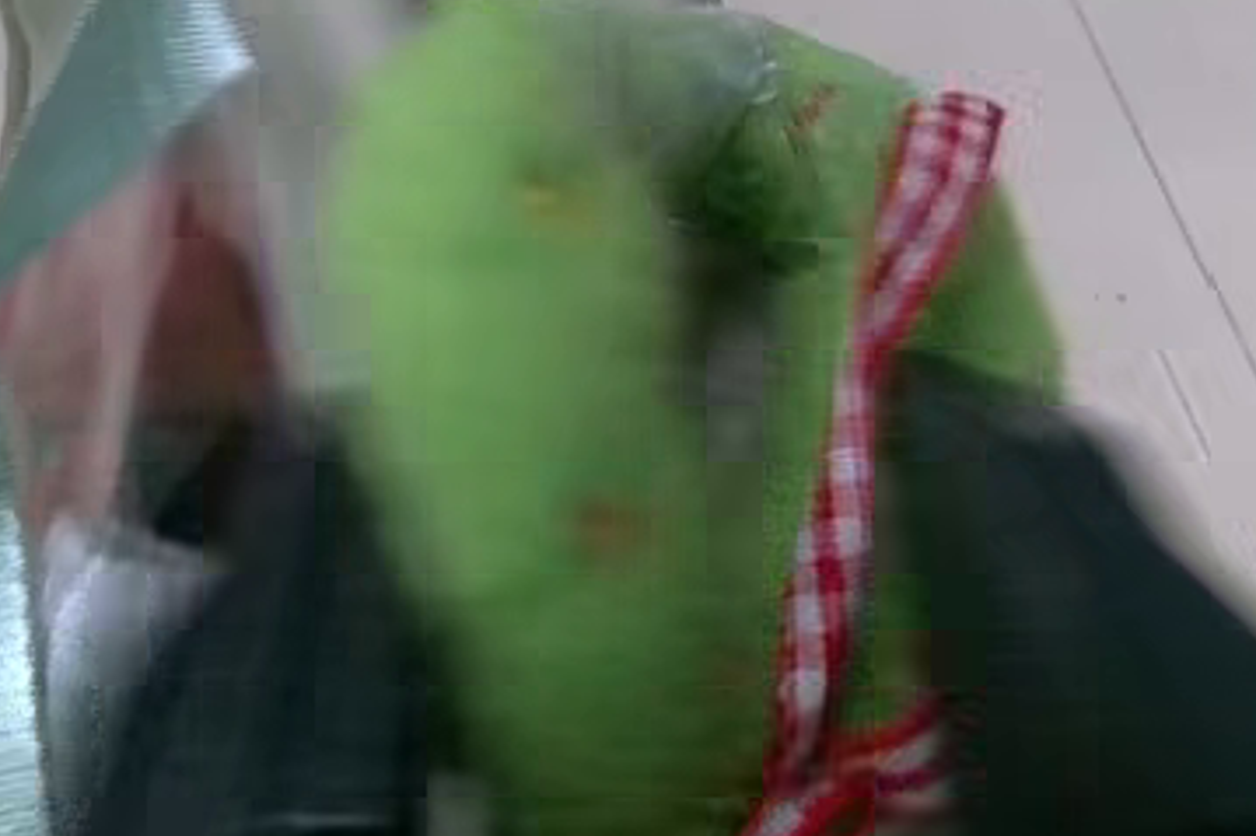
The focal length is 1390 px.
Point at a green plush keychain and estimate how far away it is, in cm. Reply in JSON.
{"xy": [589, 190], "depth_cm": 8.0}
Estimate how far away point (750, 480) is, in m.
0.09
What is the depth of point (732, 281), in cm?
9.2
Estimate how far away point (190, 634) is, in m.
0.07
